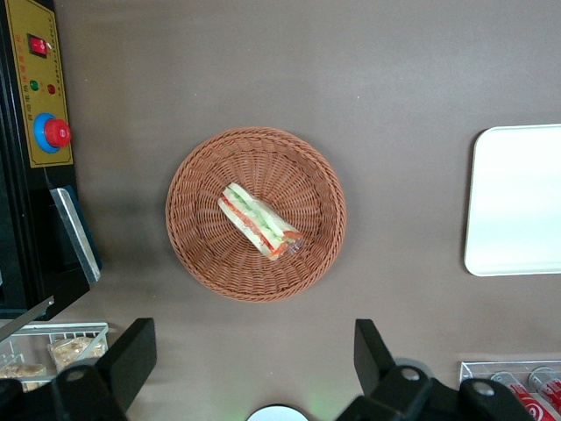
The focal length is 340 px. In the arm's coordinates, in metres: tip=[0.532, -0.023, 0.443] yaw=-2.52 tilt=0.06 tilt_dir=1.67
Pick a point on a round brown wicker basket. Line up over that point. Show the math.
Round brown wicker basket: at (273, 164)
Going straight down, the gripper lands at: (281, 192)
Error right in the picture ≈ -0.011 m
Error up in the picture ≈ 0.048 m
Picture right, in the arm's axes = (cos(yaw), sin(yaw)) = (cos(-2.52), sin(-2.52)) = (-0.813, -0.582)
Picture up, in the arm's axes = (-sin(yaw), cos(yaw)) = (0.582, -0.813)
Move = error right · picture right + error up · picture up = -0.011 · (-0.813, -0.582) + 0.048 · (0.582, -0.813) = (0.037, -0.033) m
Goal = tip + move = (0.532, -0.023) + (0.037, -0.033) = (0.569, -0.056) m
Length of the move = √(0.037² + (-0.033)²) = 0.050 m
Lined up to begin with (within 0.02 m)? 0.050 ≥ 0.02, so no
